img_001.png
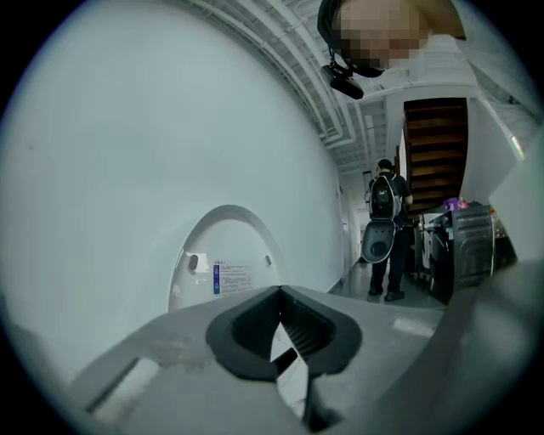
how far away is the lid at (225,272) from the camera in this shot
0.336 m.

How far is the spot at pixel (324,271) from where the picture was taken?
Estimated at 1.165 m.

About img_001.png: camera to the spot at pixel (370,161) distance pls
About 2.227 m.

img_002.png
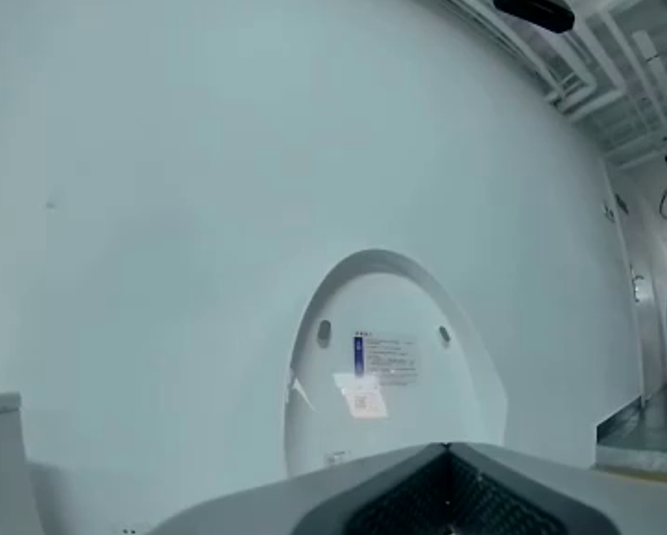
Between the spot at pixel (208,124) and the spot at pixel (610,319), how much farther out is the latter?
Approximately 0.383 m.

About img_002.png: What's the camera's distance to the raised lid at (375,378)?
Close to 0.482 m.

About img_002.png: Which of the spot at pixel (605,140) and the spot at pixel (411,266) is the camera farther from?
The spot at pixel (605,140) sits farther back.

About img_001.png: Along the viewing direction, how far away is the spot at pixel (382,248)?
The spot at pixel (382,248) sits about 1.013 m away.

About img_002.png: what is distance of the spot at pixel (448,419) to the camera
Maybe 0.469 m.

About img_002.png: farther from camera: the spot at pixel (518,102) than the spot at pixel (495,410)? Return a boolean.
True

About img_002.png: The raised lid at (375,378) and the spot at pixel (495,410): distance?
Just about 0.258 m.

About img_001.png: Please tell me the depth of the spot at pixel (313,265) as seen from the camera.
It's 0.959 m away.

